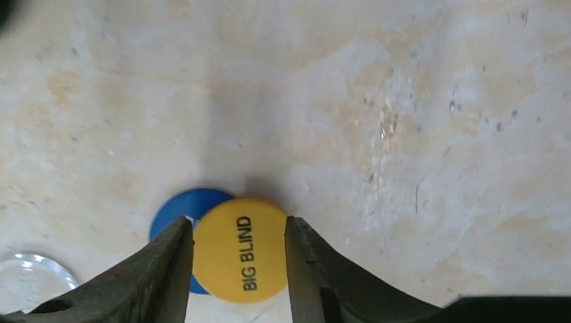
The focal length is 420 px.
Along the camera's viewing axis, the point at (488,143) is 17.8 centimetres out.
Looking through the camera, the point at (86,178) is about 17.6 centimetres away.
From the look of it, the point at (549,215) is 18.7 centimetres from the camera.
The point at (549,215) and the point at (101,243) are 19.5 centimetres apart.
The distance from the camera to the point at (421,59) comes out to 17.0 centimetres.
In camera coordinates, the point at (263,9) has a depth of 16.3 centimetres.
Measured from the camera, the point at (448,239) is 18.8 centimetres away.
